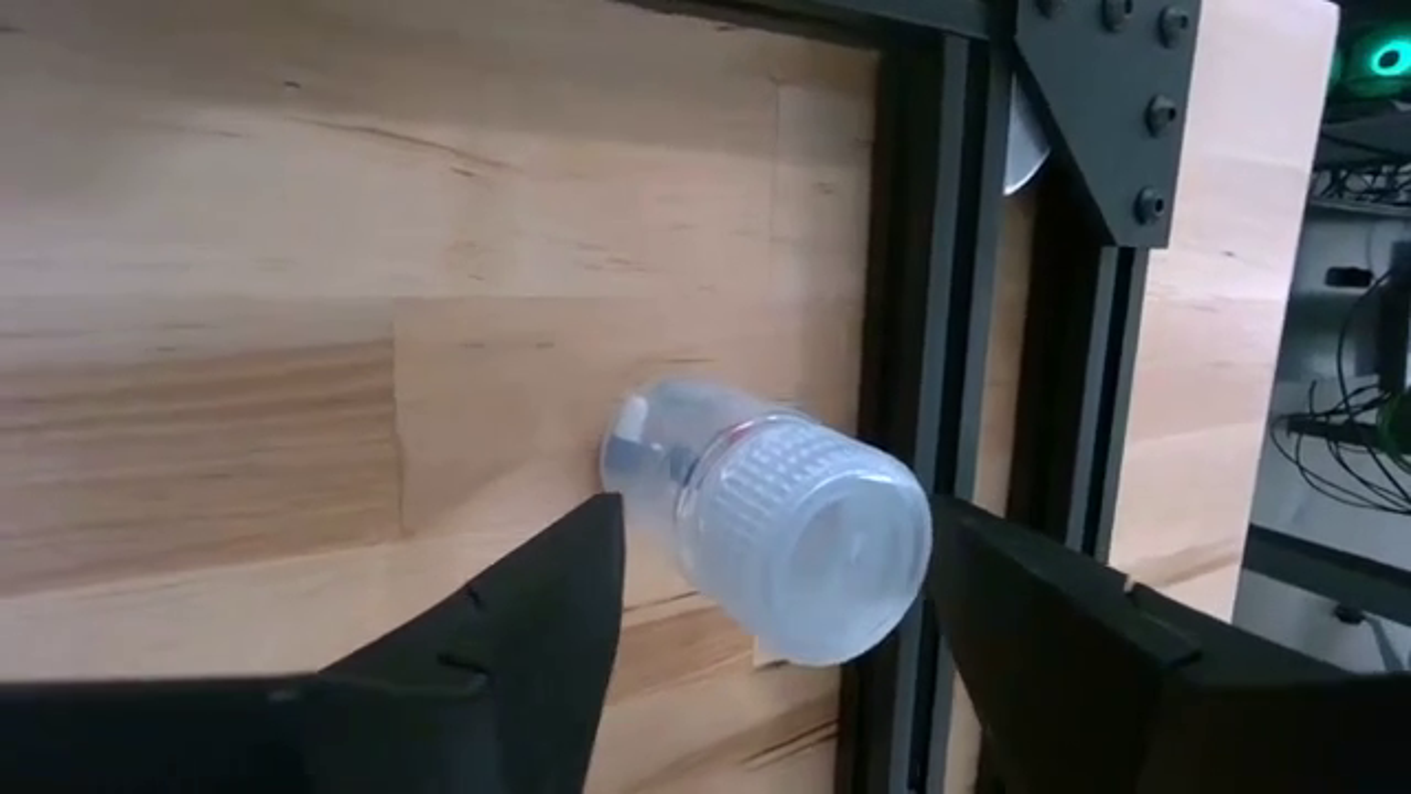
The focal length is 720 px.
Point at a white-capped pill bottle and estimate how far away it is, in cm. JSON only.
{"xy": [777, 523], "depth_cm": 9.4}
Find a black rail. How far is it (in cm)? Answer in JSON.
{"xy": [953, 331], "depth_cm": 15.8}
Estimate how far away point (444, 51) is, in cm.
11.6
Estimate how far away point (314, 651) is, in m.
0.123
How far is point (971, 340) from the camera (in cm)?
15.6
